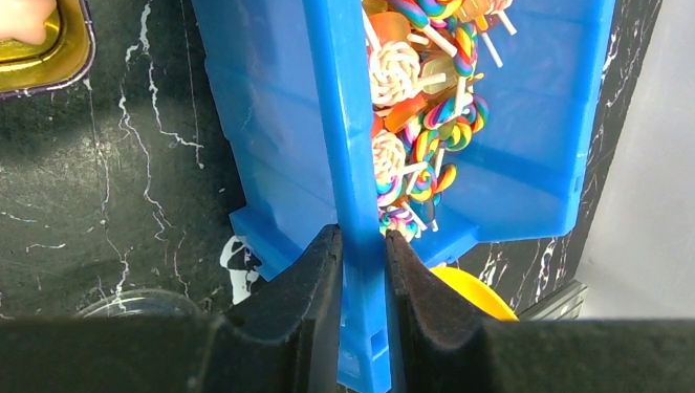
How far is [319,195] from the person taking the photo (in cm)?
15.7

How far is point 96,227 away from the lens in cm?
19.9

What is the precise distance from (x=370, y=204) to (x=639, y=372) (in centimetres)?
10.4

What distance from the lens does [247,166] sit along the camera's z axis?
206 millimetres

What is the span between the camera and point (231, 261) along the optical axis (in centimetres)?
25.0

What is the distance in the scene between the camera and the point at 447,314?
3.07 inches

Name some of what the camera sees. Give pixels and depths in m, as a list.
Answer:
- pink star sweet (3, 4): 0.139 m

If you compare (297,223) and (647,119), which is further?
(647,119)

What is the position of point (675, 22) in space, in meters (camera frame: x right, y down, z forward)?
(0.398, -0.211, 0.519)

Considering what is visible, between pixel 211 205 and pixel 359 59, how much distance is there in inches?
5.58

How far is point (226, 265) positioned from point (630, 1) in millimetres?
475

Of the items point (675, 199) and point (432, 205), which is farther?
point (675, 199)

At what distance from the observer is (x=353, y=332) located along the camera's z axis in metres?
0.16

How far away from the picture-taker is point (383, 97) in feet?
0.62

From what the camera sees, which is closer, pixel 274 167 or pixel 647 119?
pixel 274 167

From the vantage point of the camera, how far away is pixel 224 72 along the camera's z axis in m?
0.18

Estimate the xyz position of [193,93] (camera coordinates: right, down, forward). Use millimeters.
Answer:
(-68, -46, 203)

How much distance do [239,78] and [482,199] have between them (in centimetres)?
17.1
